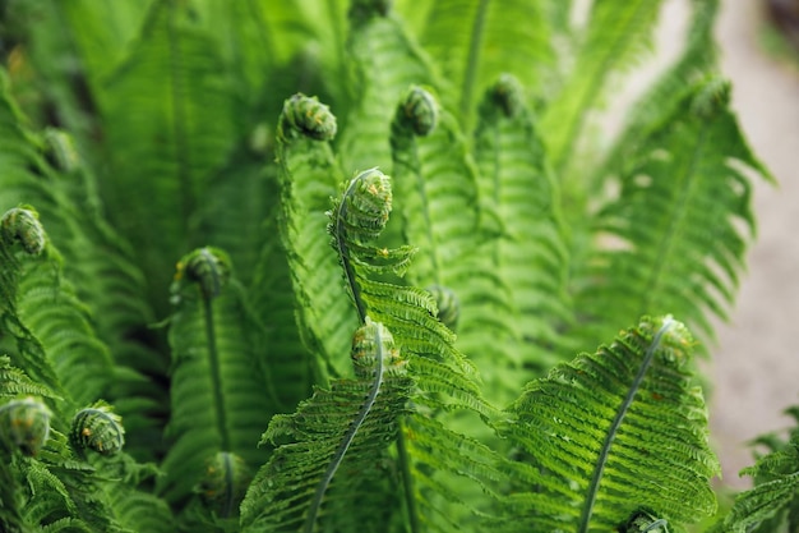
what is distance between the spot at (366,220) and the curled fern shoot at (310,238)
Use cm.
Answer:
15.1 cm
what is distance between the spot at (403,334) and the fern frond at (426,366)
Use cm.
Answer:
2.9 cm
what is distance between the spot at (130,408) and the spot at (654,272)
Use cm.
Answer:
50.8 cm
How far does the camera sit from the spot at (403,334) (cm)?
Answer:
93.4 cm
How far from the camera would you say the fern frond at (426,366) is (cm)?
Answer:
94.1 cm
